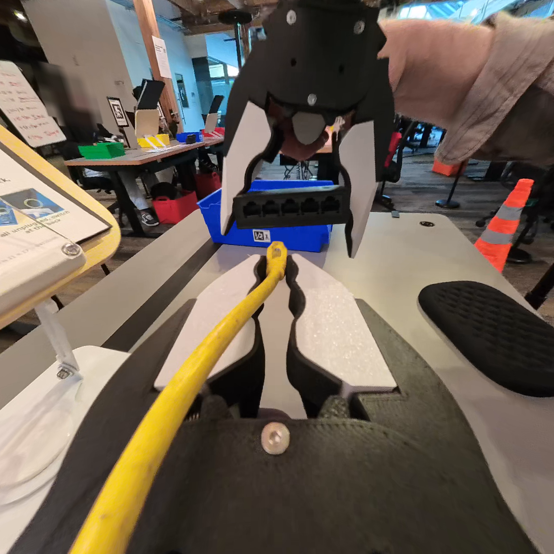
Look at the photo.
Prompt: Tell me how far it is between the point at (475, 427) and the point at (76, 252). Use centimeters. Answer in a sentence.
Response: Taking depth into account, the point at (475, 427) and the point at (76, 252) are 40.5 centimeters apart.

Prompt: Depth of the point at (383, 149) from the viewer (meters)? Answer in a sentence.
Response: From where the picture was taken, the point at (383, 149) is about 0.163 meters away.

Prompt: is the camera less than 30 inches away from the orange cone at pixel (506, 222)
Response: No.

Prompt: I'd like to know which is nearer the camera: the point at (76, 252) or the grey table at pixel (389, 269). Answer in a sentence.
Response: Comparing how far the point at (76, 252) and the grey table at pixel (389, 269) are from the camera, the nearer is the point at (76, 252).

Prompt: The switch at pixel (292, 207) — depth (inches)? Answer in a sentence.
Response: The switch at pixel (292, 207) lies at roughly 6.8 inches from the camera.

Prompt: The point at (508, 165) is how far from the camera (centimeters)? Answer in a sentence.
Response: The point at (508, 165) appears at a camera distance of 329.5 centimeters.

